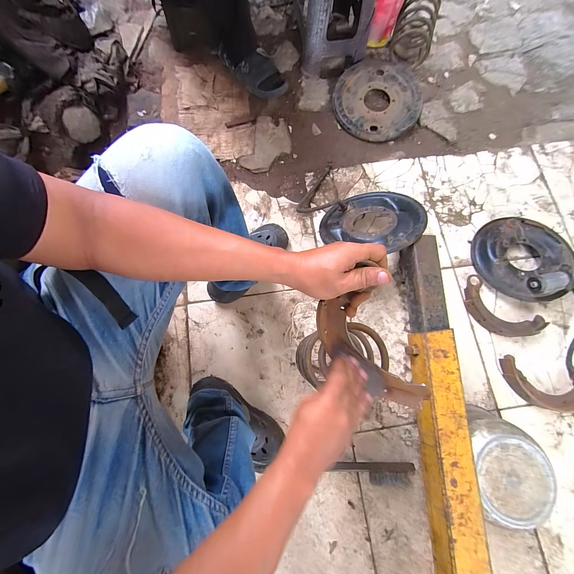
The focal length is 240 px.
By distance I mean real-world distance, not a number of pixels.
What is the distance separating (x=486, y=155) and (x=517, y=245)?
1.071 feet

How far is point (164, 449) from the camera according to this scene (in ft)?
1.025

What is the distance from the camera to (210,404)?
52.5 centimetres

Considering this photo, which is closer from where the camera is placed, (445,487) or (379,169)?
(445,487)

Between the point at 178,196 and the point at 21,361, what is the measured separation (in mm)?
215

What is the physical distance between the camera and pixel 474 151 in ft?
2.730

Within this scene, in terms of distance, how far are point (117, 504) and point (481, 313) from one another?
2.795 feet

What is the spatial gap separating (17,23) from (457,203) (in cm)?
138.6

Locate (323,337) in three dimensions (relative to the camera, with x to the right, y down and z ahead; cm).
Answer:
(5.5, 7.5, 36.4)

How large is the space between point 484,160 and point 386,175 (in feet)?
1.105

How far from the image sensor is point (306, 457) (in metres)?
0.282

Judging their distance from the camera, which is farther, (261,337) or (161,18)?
(161,18)

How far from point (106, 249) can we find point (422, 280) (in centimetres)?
58.5

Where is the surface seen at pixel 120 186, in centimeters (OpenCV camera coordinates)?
(-18.7, -11.3, 27.5)

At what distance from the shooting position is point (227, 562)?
0.739 feet

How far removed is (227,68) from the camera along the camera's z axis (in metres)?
0.854

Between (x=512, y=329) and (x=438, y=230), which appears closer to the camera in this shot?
(x=512, y=329)

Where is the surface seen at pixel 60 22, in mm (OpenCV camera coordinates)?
(-679, -794, 732)

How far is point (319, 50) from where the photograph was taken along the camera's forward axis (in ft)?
2.683

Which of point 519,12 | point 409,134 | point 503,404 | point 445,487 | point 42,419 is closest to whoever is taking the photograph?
point 42,419

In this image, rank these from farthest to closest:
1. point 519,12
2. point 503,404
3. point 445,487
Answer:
point 519,12
point 503,404
point 445,487

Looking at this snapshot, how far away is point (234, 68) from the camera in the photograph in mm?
836

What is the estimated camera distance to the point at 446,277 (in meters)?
0.740
